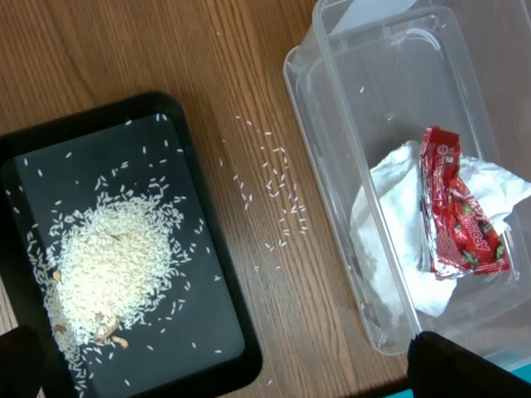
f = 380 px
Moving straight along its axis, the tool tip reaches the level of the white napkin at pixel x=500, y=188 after 248 millimeters.
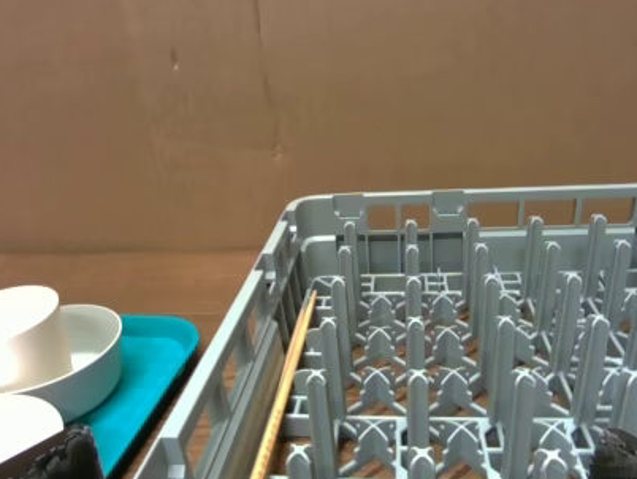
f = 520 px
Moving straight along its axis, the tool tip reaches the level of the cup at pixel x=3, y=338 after 205 millimeters.
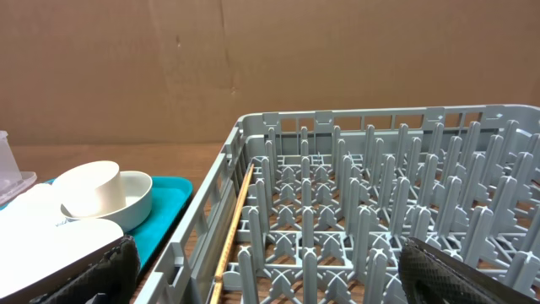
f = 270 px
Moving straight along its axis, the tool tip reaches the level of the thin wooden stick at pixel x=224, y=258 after 140 millimeters.
